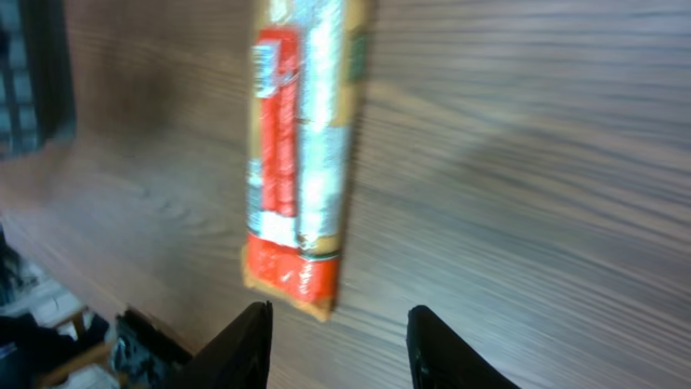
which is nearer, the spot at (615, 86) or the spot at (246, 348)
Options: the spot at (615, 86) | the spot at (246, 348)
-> the spot at (246, 348)
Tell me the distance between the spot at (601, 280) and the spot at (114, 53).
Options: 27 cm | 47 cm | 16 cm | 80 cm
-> 47 cm
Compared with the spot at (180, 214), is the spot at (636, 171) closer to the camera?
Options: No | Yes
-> Yes
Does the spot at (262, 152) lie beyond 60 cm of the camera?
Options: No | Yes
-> No
